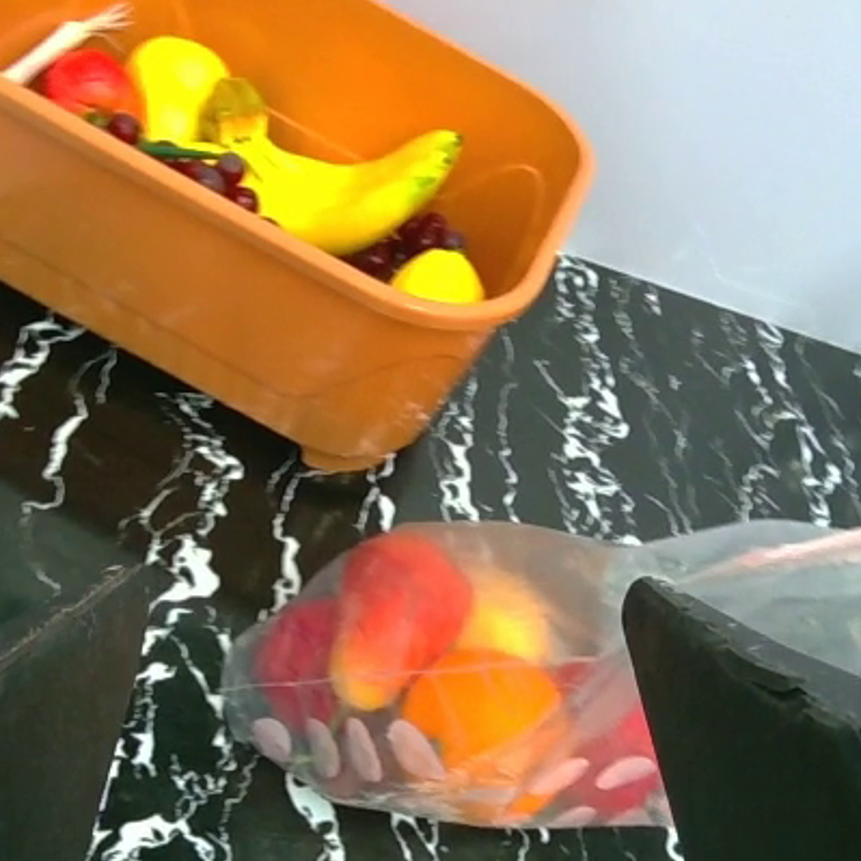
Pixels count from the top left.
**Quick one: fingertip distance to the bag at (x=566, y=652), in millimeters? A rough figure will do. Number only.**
201

